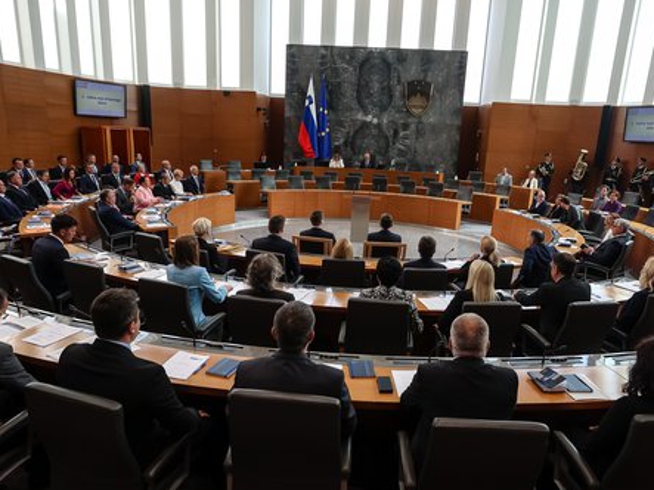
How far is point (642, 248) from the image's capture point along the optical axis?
8.33m

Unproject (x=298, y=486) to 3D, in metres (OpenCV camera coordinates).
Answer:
(-0.12, 1.01, 2.03)

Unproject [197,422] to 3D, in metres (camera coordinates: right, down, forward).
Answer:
(-0.59, 0.82, 2.24)

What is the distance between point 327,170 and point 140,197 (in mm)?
7548

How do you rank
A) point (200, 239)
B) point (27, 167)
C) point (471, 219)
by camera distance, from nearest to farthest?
point (200, 239) → point (27, 167) → point (471, 219)

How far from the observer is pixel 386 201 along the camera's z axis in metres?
13.2

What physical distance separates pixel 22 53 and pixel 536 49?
49.0 feet

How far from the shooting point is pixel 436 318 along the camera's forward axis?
4358 millimetres

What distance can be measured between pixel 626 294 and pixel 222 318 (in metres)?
3.86

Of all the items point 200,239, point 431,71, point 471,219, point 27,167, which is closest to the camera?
point 200,239

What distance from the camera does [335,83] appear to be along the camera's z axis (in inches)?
700

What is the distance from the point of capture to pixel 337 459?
1965 mm

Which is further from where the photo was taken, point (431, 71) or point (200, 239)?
point (431, 71)

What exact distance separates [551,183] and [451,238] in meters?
7.40

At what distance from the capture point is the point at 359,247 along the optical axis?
10.2 metres

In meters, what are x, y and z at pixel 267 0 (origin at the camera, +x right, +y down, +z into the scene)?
(-2.10, -8.77, 18.43)

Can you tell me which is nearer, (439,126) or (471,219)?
(471,219)

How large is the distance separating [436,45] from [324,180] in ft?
26.7

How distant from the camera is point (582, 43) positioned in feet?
51.5

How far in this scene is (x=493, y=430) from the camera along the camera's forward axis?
1742 millimetres

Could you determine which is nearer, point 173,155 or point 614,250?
point 614,250

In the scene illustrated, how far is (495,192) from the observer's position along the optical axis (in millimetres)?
14215

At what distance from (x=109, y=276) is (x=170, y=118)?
13.6 metres
